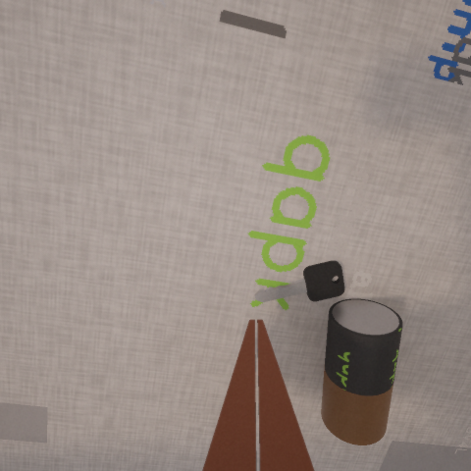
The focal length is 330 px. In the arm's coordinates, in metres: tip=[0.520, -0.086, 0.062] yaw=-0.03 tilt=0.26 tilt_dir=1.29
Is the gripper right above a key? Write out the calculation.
Key: pixel (310, 284)
Where the gripper would land: (251, 295)
Gap right in the image ≈ 0.029 m
Gap up in the image ≈ 0.006 m
Image right, in the arm's axes = (cos(yaw), sin(yaw)) = (cos(-0.03), sin(-0.03)) = (1.000, -0.030)
Image up, in the arm's axes = (-sin(yaw), cos(yaw)) = (0.030, 1.000)
Move = gap right × image right + gap up × image up = 0.029 × (1.000, -0.030) + 0.006 × (0.030, 1.000) = (0.029, 0.005) m
Target = tip + move = (0.520, -0.086) + (0.029, 0.005) = (0.549, -0.081) m
Length of the move = √(0.029² + 0.005²) = 0.029 m
Lined up (within 0.02 m)? 0.029 ≥ 0.02, so no
